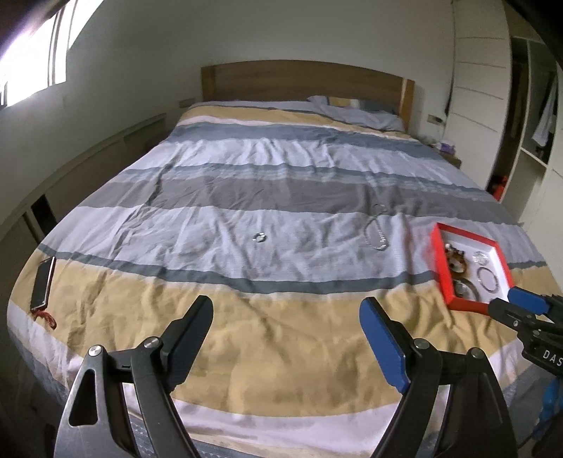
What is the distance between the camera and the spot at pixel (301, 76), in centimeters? Around 139.0 centimeters.
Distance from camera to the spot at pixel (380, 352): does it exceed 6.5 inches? No.
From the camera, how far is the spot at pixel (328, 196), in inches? Around 20.3 inches.
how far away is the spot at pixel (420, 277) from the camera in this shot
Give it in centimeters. Around 32.4 centimeters.
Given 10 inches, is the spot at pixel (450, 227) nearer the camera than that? No.
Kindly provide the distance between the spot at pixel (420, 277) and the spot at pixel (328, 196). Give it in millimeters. Around 289 millimeters.
